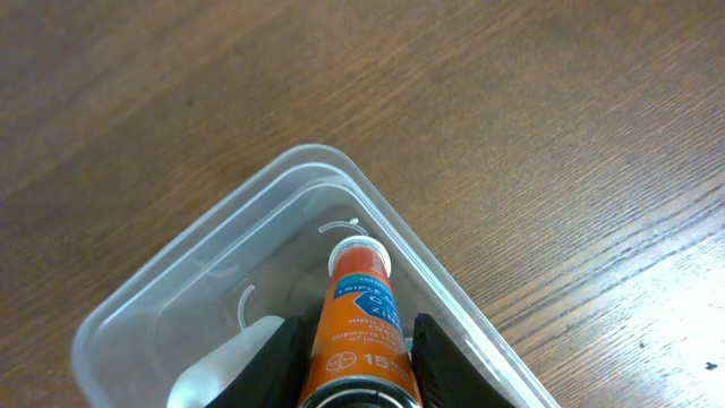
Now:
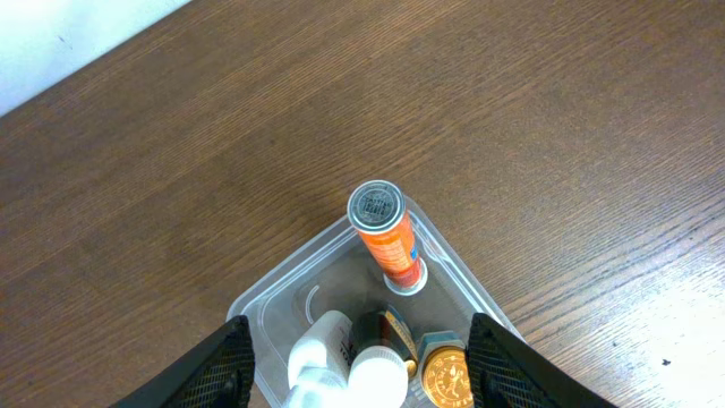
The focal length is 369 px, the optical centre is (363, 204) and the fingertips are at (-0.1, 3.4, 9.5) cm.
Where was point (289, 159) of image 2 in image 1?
[211, 123]
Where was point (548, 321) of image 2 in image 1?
[554, 318]
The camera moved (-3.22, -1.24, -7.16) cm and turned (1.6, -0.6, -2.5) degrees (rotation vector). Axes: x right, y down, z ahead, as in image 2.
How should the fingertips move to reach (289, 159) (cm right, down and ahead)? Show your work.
Same point in image 1: (211, 123)
Lens distortion: small
Without the rotation = (211, 123) rotated by (-1.6, 0.6, 2.5) degrees = (220, 128)
Parallax in x = 220 - 289 = -69 px
Pixels from centre = 220 - 363 = -143 px
Depth = (focal length · move right - pixels from centre · move ahead) / parallax = (369 · (-3.22) - (-143) · (-7.16)) / (-69) = (-1188.18 - 1023.88) / (-69) = -2212.06 / (-69) = 32.1 cm
Right of the camera = (x - centre x) · depth / focal length = (289 - 363) · 32.1 / 369 = -6.4 cm
Down from the camera = (y - centre y) · depth / focal length = (159 - 204) · 32.1 / 369 = -3.9 cm
From the fingertips = (right, down, depth) - fingertips = (-6.4, -3.9, 32.1) - (-0.1, 3.4, 9.5) = (-6.3, -7.3, 22.6) cm
Is that point where the fingertips would close? no
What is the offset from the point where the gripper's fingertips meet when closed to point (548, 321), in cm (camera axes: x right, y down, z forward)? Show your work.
Same point in image 1: (554, 318)
Lens distortion: small
Without the rotation = (554, 318) rotated by (-1.6, 0.6, 2.5) degrees = (555, 339)
Parallax in y = 339 - 321 = 18 px
Pixels from centre = 339 - 204 = 135 px
Depth = (focal length · move down - pixels from centre · move ahead) / parallax = (369 · (-1.24) - 135 · (-7.16)) / 18 = (-457.56 - (-966.6)) / 18 = 509.04 / 18 = 28.3 cm
Right of the camera ≈ 14.4 cm
Down from the camera ≈ 9.0 cm
From the fingertips = (right, down, depth) - fingertips = (14.4, 9.0, 28.3) - (-0.1, 3.4, 9.5) = (14.5, 5.6, 18.8) cm
Is that point where the fingertips would close? no
